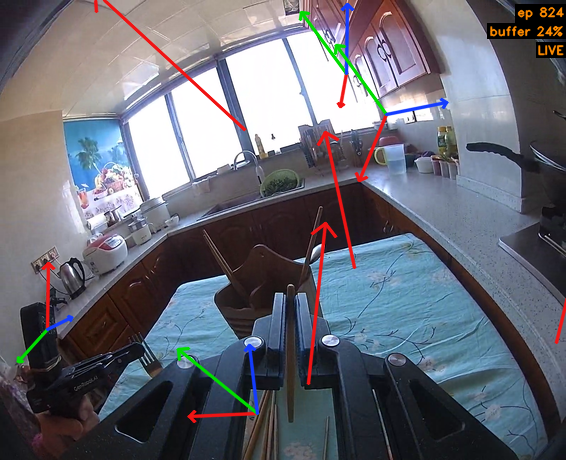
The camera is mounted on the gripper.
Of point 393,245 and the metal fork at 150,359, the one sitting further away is point 393,245.
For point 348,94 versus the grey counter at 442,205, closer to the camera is the grey counter at 442,205.
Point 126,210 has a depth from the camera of 1.8 m.
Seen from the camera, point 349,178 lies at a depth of 1.2 m.
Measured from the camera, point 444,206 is 0.5 m away.
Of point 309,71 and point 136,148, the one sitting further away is point 136,148.
